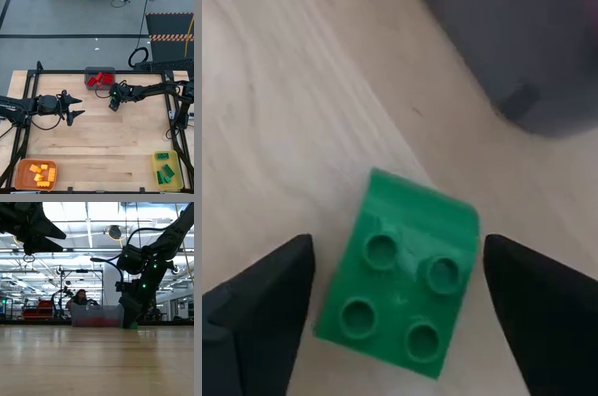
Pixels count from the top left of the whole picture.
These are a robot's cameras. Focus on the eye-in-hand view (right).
Judging by eye, the green block near 399,274 is 86 mm from the camera.
